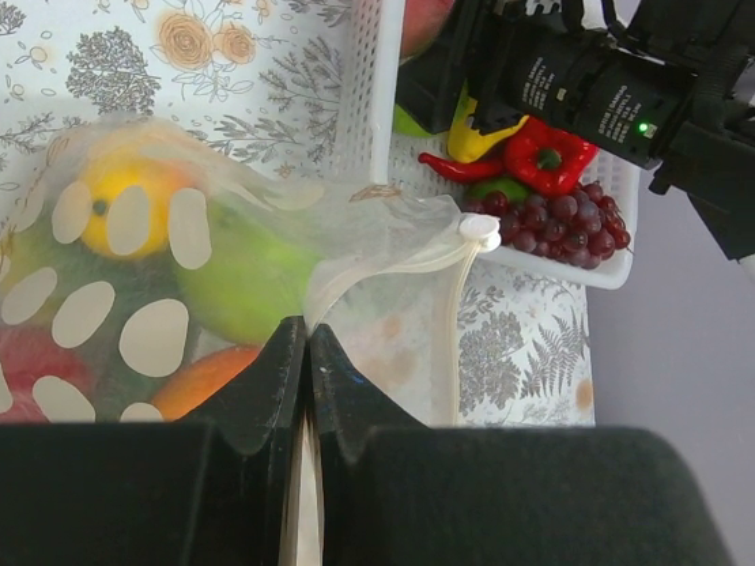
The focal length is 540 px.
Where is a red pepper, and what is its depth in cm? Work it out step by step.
Position in the image: (547, 158)
Edge pixels: (514, 136), (580, 177)
Size in pixels = √((580 - 514)² + (177 - 136)²) = 78 px
Actual size ≈ 6.8 cm
Depth = focal length · actual size / size in pixels = 540 · 6.8 / 78 = 47.1 cm
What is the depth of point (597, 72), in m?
0.31
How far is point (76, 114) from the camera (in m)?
0.33
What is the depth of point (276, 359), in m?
0.11
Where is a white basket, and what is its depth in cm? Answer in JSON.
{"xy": [366, 144], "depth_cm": 35.5}
